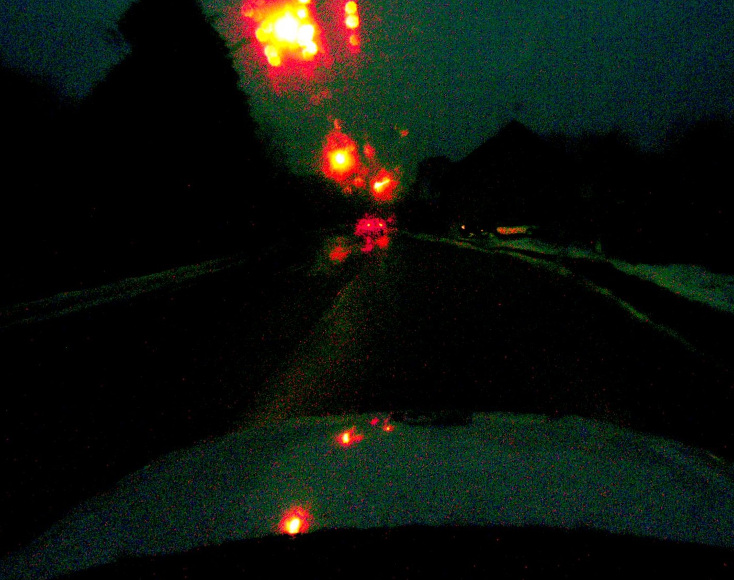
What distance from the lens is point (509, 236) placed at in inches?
1314

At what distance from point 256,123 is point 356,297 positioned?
45.3 feet

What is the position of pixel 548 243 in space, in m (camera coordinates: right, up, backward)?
(9.78, 2.41, -26.56)

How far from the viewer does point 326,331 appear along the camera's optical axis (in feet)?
24.2

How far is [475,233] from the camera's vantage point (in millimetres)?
37934

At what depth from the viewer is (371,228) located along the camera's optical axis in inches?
1906

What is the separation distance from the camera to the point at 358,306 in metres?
9.34

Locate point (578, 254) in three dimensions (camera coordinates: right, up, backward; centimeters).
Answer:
(830, 132, -1923)

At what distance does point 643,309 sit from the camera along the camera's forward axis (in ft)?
25.3

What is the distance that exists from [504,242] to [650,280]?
18057mm

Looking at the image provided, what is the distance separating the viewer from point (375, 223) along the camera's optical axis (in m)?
48.2

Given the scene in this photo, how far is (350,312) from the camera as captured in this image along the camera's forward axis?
8.80 m

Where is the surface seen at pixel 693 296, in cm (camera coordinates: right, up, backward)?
(587, -14, -868)

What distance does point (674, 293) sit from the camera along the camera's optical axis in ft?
30.0
